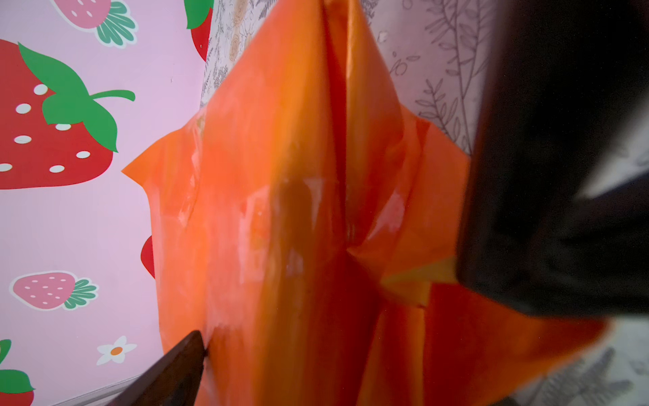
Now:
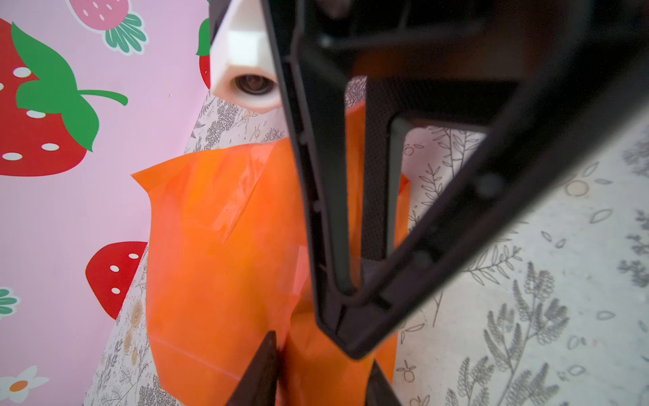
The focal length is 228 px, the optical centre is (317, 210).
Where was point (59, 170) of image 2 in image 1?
[95, 174]
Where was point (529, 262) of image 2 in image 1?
moved
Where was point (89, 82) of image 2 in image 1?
[96, 84]
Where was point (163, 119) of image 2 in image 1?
[172, 107]
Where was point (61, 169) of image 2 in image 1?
[97, 173]
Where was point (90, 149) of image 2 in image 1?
[116, 150]
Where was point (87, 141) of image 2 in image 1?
[111, 144]
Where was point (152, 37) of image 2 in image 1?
[141, 22]
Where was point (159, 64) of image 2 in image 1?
[154, 49]
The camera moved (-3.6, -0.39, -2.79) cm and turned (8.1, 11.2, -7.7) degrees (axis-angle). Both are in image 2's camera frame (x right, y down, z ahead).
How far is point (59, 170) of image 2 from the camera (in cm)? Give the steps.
Match in image 1: (95, 174)
Lens distortion: small
With the camera's turn undone = (95, 174) rotated by (-8.1, -11.2, 7.7) degrees = (1, 162)
Shift in x = 1 - 59 = -58 px
Pixels from centre = 1 - 317 = -316 px
Depth = (focal length * move right - pixels from centre * move ahead) / shift = (228 * (-3.6) - (-316) * (-2.79)) / (-58) = (-820.8 - 881.64) / (-58) = -1702.44 / (-58) = 29.4 cm
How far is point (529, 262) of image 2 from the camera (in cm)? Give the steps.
Match in image 1: it moved, so can't triangulate
Depth: about 10.9 cm
